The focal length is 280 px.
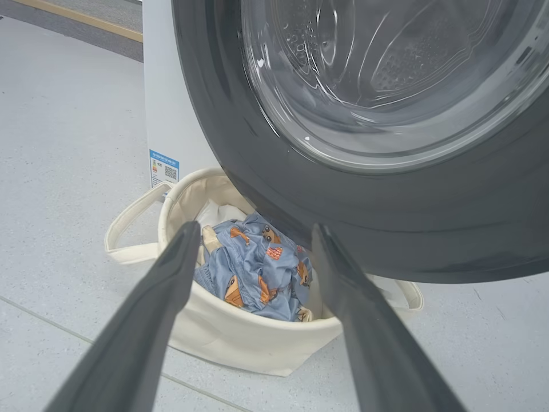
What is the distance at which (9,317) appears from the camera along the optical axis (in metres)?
0.41

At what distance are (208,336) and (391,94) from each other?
1.345 ft

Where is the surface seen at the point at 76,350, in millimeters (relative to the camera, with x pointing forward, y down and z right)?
(411, 217, -296)

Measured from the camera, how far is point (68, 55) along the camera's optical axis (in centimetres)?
103.1

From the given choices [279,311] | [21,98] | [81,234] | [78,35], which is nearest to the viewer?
[279,311]

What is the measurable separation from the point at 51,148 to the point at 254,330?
70.7 centimetres

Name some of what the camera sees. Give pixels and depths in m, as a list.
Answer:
- small blue sticker (163, 168): 0.568 m
- washing machine (168, 103): 0.463 m

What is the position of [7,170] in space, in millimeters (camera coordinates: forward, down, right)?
(600, -79, -605)

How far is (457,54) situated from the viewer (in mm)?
337

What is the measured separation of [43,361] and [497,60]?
704 millimetres

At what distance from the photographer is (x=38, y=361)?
387 millimetres

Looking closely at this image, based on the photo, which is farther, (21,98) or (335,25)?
(21,98)

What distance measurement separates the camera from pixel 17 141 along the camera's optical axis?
666 mm

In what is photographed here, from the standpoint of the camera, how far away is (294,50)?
1.290ft

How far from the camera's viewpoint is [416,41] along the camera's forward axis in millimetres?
349

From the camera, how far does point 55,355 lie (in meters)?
0.40

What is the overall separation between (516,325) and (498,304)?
0.06m

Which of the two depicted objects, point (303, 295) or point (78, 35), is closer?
point (303, 295)
